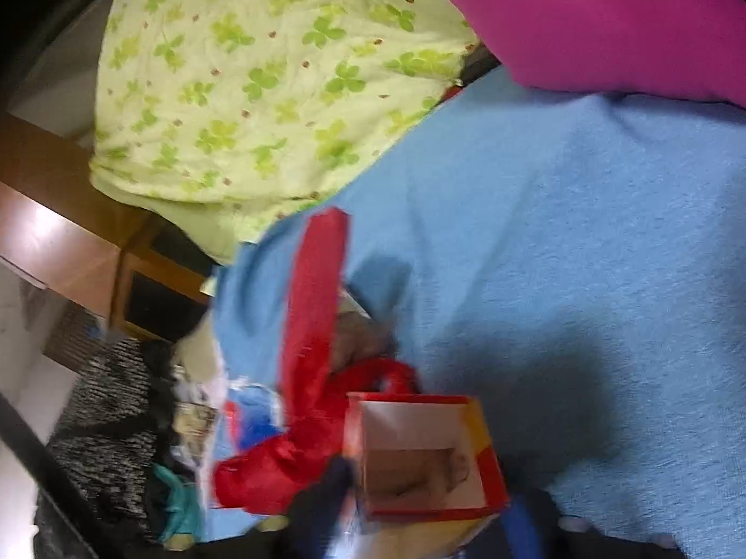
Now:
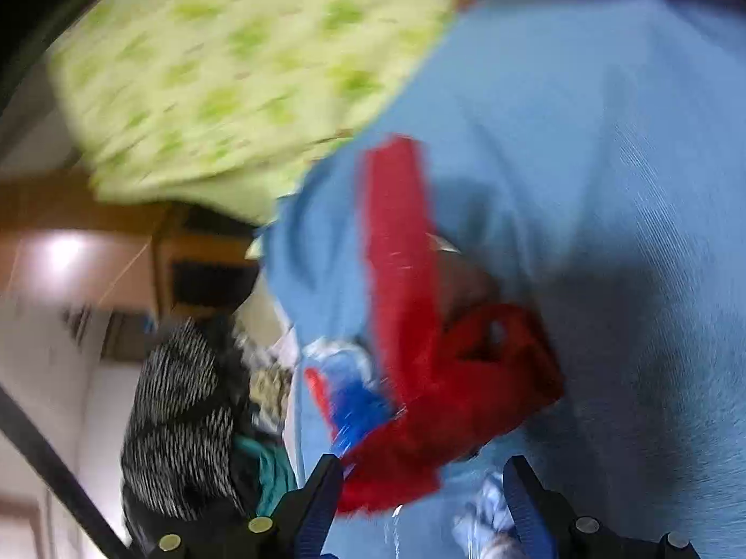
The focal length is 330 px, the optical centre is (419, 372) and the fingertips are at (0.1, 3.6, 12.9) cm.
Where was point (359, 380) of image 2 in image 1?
[268, 417]
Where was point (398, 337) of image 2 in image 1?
[294, 370]
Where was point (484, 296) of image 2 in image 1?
[378, 353]
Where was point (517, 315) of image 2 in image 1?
[404, 372]
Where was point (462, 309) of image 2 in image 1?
[357, 360]
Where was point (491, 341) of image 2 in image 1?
[378, 390]
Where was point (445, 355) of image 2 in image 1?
[330, 391]
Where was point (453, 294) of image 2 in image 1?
[351, 347]
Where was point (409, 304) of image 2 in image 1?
[308, 345]
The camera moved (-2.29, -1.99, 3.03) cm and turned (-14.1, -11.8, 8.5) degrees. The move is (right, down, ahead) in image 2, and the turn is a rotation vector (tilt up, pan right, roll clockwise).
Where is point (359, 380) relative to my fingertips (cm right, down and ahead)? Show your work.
Same point in image 1: (268, 417)
Lens distortion: too large to triangulate
Estimated depth: about 24.2 cm
Right of the camera = (x - centre x) * depth / focal length = (359 - 419) * 24.2 / 330 = -4.4 cm
Down from the camera = (y - centre y) * depth / focal length = (380 - 372) * 24.2 / 330 = 0.6 cm
From the fingertips = (right, down, depth) - fingertips = (-4.4, 0.6, 24.2) - (0.1, 3.6, 12.9) = (-4.5, -3.0, 11.3) cm
Between the fingers? no
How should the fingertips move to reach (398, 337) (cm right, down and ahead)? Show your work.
Same point in image 1: (294, 370)
Lens distortion: too large to triangulate
Estimated depth: about 11.8 cm
Right of the camera = (x - centre x) * depth / focal length = (398 - 419) * 11.8 / 330 = -0.8 cm
Down from the camera = (y - centre y) * depth / focal length = (337 - 372) * 11.8 / 330 = -1.3 cm
From the fingertips = (right, down, depth) - fingertips = (-0.8, -1.3, 11.8) - (0.1, 3.6, 12.9) = (-0.9, -4.9, -1.1) cm
Between the fingers? no
